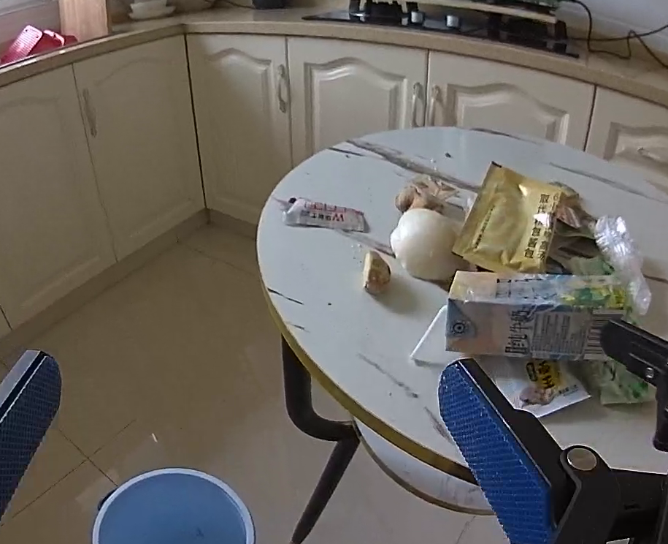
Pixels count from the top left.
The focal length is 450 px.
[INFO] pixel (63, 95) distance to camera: 111.6 cm.
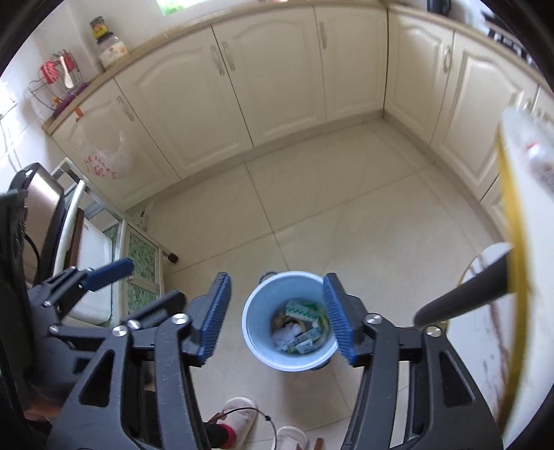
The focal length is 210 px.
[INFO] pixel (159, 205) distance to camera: 115.5 cm.
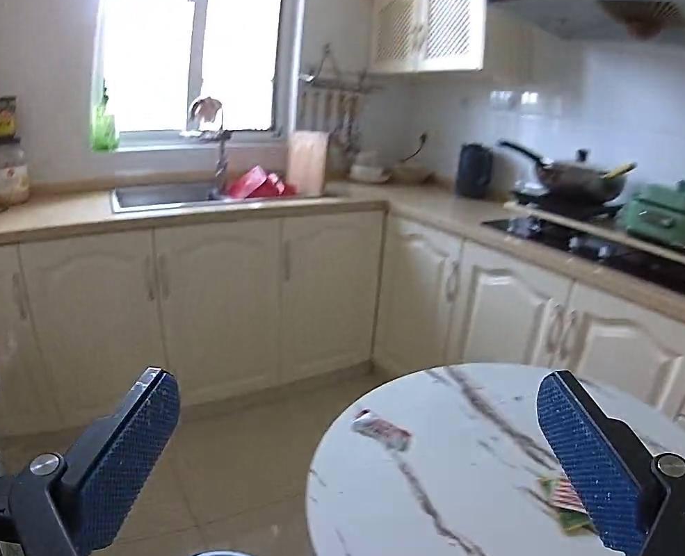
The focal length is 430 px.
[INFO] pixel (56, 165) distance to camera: 147.2 cm.
